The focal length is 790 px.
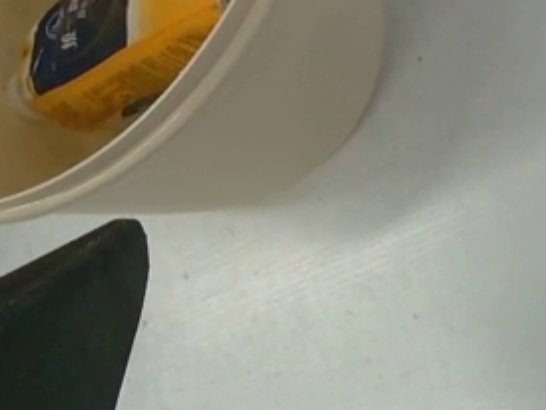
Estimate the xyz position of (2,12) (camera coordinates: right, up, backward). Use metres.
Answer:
(-0.146, 0.106, -0.446)

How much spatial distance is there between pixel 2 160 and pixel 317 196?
0.554 feet

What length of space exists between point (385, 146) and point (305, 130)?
10.5 cm

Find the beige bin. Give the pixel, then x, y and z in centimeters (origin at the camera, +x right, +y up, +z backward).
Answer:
(327, 48), at (2.2, 6.3, -31.2)

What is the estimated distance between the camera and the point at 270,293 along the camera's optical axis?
46.9cm

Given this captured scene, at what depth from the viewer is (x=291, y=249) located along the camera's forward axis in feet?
1.530

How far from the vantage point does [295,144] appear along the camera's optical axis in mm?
366

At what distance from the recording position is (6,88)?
0.441 meters

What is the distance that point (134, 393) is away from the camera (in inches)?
19.39

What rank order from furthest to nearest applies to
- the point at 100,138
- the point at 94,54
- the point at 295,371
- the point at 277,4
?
the point at 295,371
the point at 100,138
the point at 94,54
the point at 277,4

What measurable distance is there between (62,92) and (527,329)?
269 mm

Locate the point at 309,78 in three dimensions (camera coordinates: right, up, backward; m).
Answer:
(0.015, 0.050, -0.309)

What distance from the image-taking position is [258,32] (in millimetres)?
231

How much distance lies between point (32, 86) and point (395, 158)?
19.5cm

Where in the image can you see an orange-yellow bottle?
(128, 26)

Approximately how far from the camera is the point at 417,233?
0.443m

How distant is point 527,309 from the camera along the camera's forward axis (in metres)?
0.422

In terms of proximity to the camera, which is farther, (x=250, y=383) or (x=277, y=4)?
(x=250, y=383)

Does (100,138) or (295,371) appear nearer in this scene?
(100,138)
